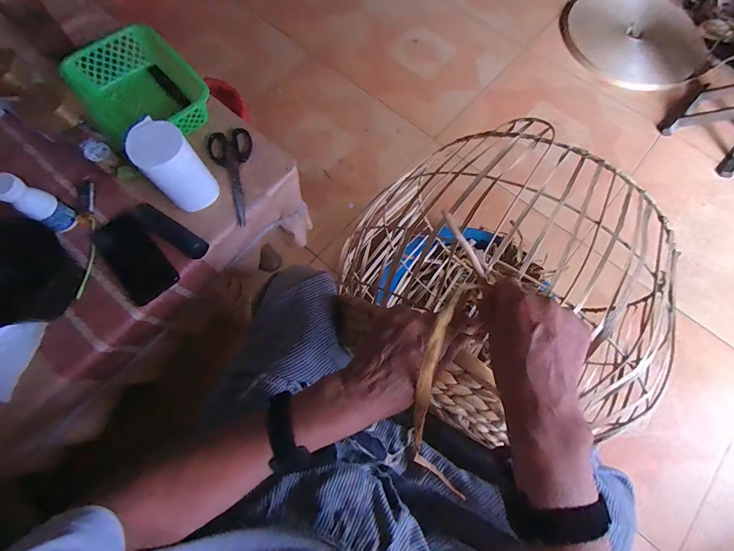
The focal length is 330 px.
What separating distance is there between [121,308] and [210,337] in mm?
234

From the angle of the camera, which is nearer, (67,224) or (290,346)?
(290,346)

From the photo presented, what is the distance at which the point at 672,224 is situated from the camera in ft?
3.47

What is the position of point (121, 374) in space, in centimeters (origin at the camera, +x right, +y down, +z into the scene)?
(-43.7, 17.5, 58.4)

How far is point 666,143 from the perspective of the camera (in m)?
1.14

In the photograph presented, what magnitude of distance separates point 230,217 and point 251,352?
0.813 feet

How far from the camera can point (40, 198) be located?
1.658ft

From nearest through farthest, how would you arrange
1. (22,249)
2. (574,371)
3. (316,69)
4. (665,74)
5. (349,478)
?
(574,371) → (349,478) → (22,249) → (316,69) → (665,74)

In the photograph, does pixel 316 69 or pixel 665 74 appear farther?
pixel 665 74

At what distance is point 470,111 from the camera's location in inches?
47.86

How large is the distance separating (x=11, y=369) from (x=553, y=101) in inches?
62.78

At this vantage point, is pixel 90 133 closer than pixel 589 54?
Yes

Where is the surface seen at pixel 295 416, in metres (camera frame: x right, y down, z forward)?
(-0.069, 0.137, 0.320)

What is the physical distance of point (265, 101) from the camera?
1073 mm

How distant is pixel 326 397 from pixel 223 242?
14.51 inches

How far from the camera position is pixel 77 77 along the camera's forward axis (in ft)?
1.99

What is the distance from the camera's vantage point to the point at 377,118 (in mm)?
1164

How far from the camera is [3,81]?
1.594ft

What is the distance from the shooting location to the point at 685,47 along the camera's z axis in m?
1.22

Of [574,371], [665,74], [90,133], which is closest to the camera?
[574,371]

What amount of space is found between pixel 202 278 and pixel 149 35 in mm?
487

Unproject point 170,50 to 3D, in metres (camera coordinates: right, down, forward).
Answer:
(-0.386, -0.441, 0.646)

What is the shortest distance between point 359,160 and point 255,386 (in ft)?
2.98
